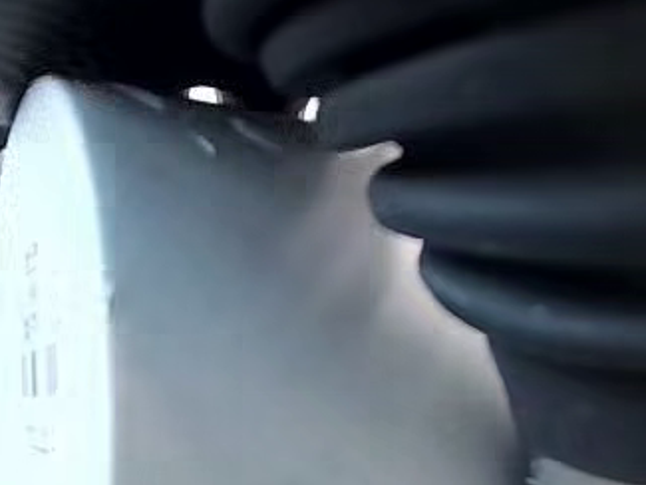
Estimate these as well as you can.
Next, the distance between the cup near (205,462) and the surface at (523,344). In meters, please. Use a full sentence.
distance from the cup near (205,462) to the surface at (523,344) is roughly 0.035 metres

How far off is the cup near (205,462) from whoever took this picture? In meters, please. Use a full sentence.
The camera sees the cup near (205,462) at a depth of 0.060 metres.

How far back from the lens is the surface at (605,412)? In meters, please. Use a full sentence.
As far as I can tell, the surface at (605,412) is 0.063 metres from the camera.

